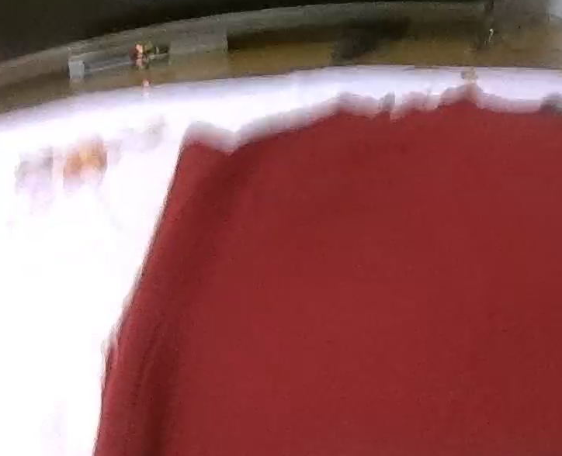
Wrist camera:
Camera-to-surface at (424, 279) range? I need it in millimeters. 192 millimeters
Which is the closer of the two, the surface at (507, 385) or the surface at (18, 98)? the surface at (507, 385)
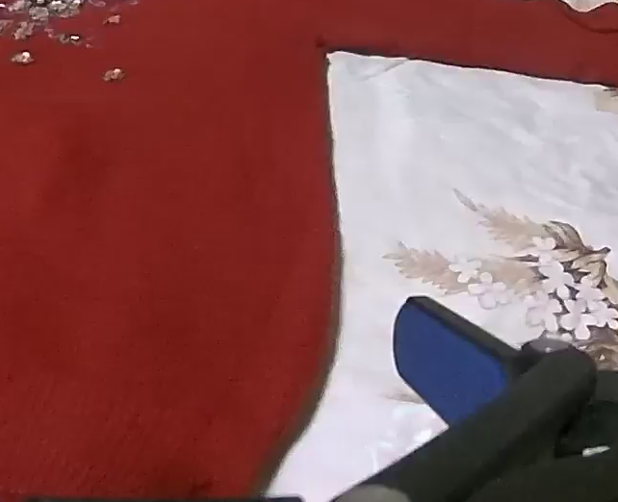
Camera-to-surface at (261, 52) range? I need it in millimeters. 476 millimeters
Which is the closer of the two, the surface at (329, 286) or the surface at (104, 32)? the surface at (329, 286)
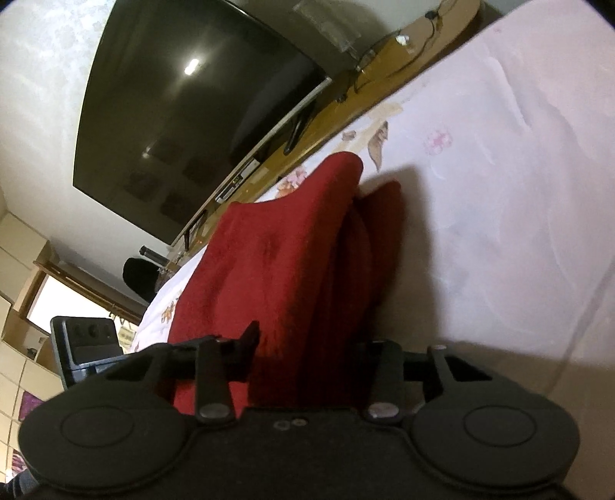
Camera-to-surface at (492, 439) range? I need it in millimeters. 40 millimeters
Which is the closer of the two, the surface at (490, 284) or the surface at (320, 39)? the surface at (490, 284)
